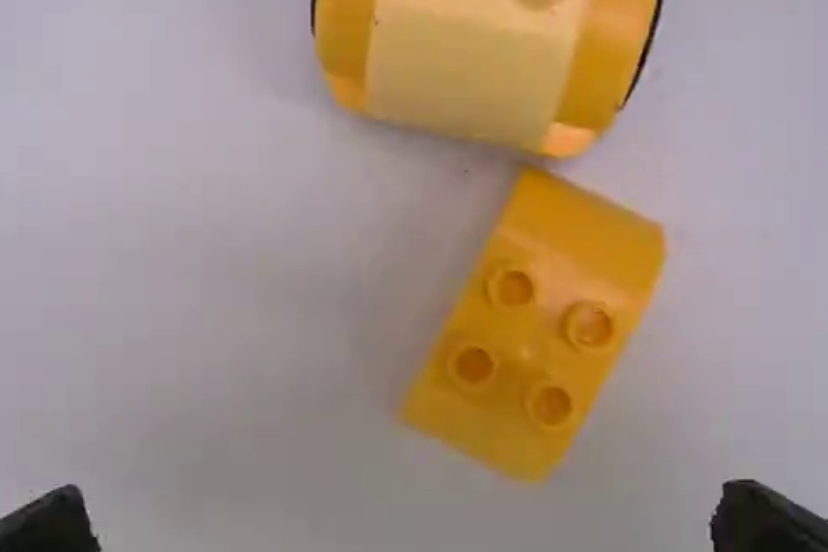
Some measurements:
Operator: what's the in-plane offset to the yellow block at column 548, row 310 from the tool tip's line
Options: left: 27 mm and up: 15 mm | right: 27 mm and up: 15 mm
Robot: right: 27 mm and up: 15 mm
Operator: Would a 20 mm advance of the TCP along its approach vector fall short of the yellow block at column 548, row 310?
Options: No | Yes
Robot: Yes
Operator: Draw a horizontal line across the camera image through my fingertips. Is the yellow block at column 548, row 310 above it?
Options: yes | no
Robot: yes
